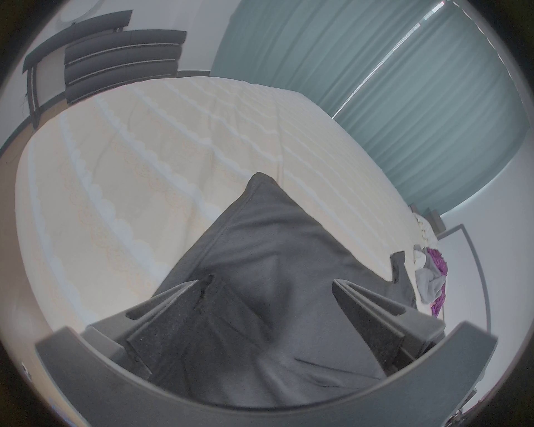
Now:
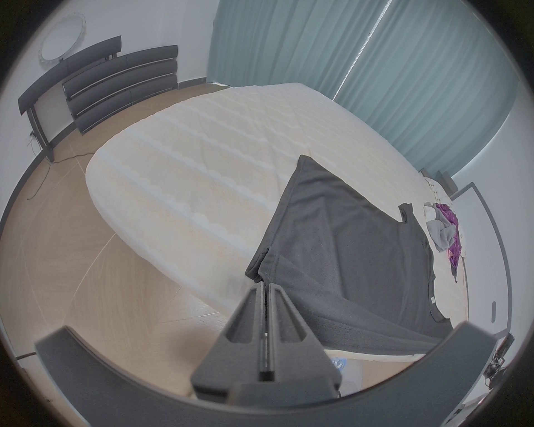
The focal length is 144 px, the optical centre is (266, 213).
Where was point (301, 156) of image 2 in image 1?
[257, 175]
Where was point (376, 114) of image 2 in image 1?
[375, 140]
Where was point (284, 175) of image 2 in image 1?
[211, 207]
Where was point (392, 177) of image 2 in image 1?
[384, 215]
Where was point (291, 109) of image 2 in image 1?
[275, 111]
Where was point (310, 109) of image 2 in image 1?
[301, 117]
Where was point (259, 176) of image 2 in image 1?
[160, 204]
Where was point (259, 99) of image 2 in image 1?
[237, 93]
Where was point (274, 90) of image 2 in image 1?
[264, 89]
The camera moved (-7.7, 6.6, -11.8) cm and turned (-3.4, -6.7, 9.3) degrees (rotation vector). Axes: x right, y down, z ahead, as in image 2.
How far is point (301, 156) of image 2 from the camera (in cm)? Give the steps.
Same point in image 1: (257, 175)
Lens distortion: small
Corrected for the turn = (257, 175) rotated by (3.4, 6.7, -9.3) degrees = (267, 166)
Disparity in x = 267 - 301 = -34 px
Pixels from centre = 267 - 266 = 1 px
Depth = (focal length * move right - pixels from centre * move ahead) / disparity = (144 * (-7.7) - 1 * (-11.8)) / (-34) = (-1108.8 - (-11.8)) / (-34) = -1097 / (-34) = 32.3 cm
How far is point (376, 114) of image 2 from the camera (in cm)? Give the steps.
Same point in image 1: (375, 140)
Lens distortion: too large to triangulate
Depth ~ 99.6 cm
